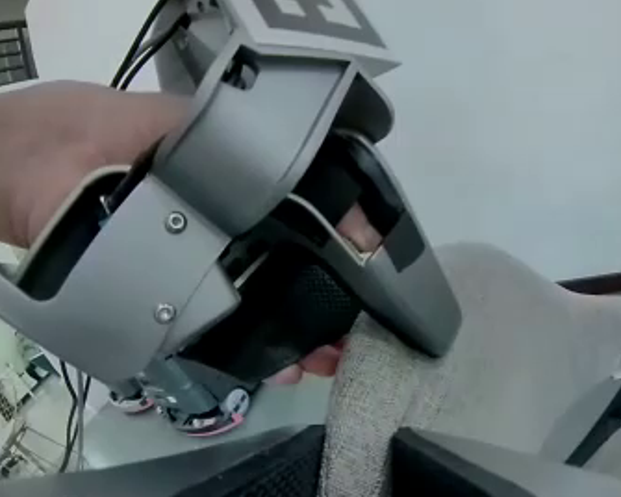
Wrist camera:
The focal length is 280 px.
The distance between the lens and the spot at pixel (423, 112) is 921 mm.
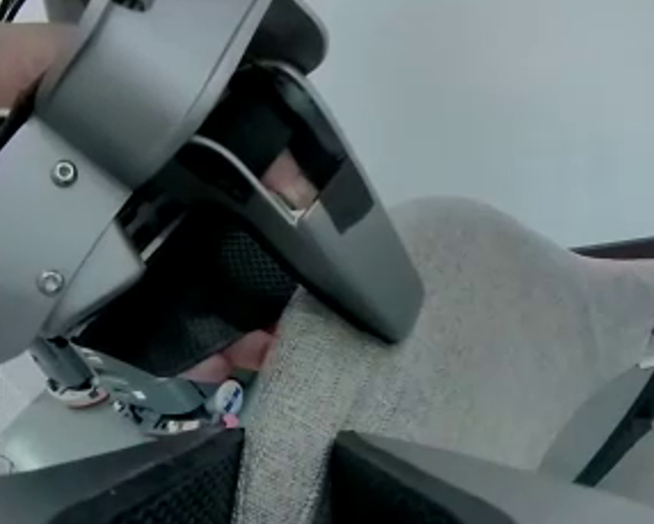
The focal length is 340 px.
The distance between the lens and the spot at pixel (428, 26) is 810 mm.
